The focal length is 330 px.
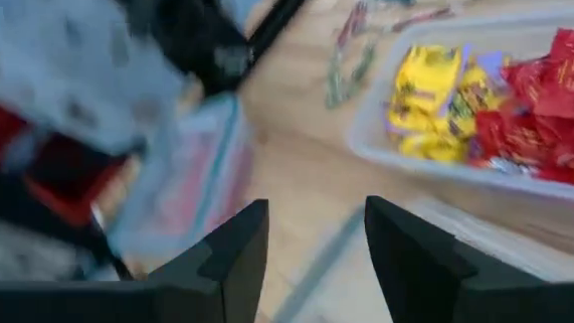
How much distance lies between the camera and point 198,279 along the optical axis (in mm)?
57

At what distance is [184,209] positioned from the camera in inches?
15.70

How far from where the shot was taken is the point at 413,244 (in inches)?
2.86

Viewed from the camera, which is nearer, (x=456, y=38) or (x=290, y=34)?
(x=456, y=38)

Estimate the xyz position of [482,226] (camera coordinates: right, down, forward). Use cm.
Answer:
(16.8, 5.6, 27.7)

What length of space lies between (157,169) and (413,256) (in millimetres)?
470

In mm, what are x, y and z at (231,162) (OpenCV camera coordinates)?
(-73, 1, 436)

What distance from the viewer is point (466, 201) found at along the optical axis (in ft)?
0.97

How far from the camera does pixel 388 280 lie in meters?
0.09

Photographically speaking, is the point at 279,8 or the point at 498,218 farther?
the point at 279,8

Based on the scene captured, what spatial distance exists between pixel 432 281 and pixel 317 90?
0.46 m

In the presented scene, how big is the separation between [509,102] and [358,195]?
16.8 cm

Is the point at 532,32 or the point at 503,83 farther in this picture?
the point at 532,32

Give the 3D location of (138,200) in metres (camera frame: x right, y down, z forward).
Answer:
(-0.210, 0.055, 0.466)

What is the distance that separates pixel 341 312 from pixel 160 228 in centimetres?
23.2

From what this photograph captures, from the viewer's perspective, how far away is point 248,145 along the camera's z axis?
19.51 inches

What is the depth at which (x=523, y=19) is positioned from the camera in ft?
1.20

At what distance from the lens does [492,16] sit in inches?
15.40

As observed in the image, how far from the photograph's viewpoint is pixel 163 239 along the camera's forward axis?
381 millimetres

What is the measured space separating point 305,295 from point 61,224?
1.286ft

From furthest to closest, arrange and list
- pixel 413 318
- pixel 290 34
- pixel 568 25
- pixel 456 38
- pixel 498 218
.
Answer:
pixel 290 34, pixel 456 38, pixel 568 25, pixel 498 218, pixel 413 318

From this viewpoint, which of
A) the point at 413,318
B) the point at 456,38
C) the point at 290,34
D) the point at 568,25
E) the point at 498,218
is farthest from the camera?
the point at 290,34

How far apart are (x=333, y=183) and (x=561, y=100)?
22.6 cm
